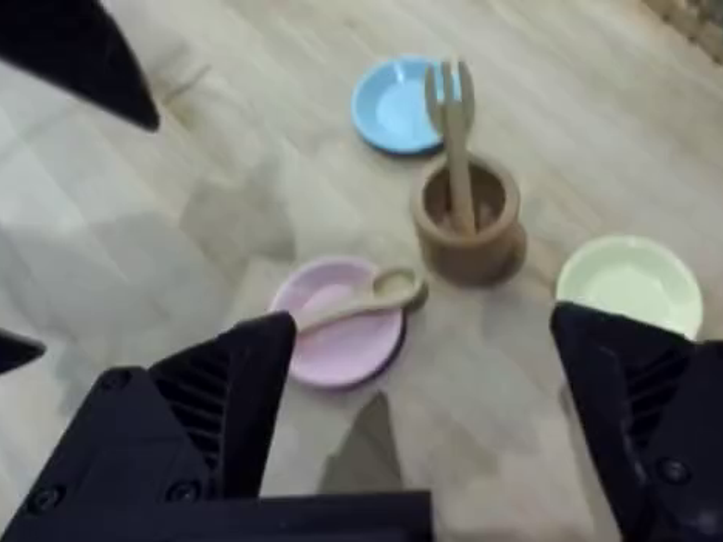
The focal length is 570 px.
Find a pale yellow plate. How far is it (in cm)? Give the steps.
Pixel: (629, 286)
Edges: (568, 259), (702, 298)
Size in the image = sqrt((702 - 568)^2 + (298 - 259)^2) = 140 px
Real size: about 7.5 cm
Depth = focal length * real size / size in the image = 570 * 7.5 / 140 = 30.5 cm
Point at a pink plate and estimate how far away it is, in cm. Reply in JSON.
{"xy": [328, 340], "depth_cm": 32.8}
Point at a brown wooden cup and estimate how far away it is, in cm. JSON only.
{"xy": [470, 226], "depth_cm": 31.9}
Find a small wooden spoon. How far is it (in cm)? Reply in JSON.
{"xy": [354, 301], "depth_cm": 32.6}
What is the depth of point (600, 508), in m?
0.289
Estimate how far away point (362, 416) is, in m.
0.316
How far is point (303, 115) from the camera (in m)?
0.398
